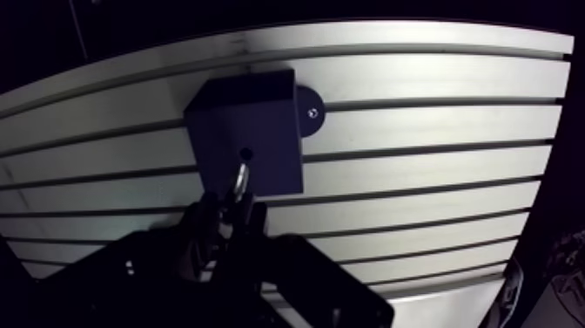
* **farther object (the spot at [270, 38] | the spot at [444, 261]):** spot at [444, 261]
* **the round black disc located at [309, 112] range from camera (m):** 0.273
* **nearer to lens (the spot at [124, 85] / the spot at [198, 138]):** spot at [198, 138]
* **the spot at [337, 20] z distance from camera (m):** 0.246
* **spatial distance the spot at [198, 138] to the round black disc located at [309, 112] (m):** 0.097
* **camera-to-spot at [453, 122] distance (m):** 0.287
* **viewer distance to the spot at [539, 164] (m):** 0.310
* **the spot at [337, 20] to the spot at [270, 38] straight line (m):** 0.056
